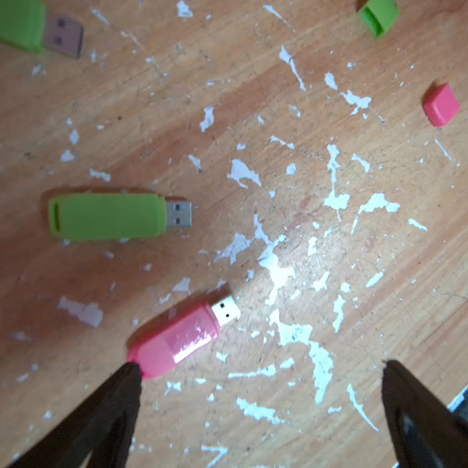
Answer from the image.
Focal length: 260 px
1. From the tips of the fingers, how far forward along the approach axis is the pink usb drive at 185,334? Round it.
3 centimeters.
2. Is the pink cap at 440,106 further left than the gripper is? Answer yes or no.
No.
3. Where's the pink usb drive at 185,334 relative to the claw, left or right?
Left.
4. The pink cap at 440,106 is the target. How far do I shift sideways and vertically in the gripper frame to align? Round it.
Right by 11 centimeters / up by 8 centimeters.
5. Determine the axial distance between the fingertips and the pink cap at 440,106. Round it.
11 centimeters.
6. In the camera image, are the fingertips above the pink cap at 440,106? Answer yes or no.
No.
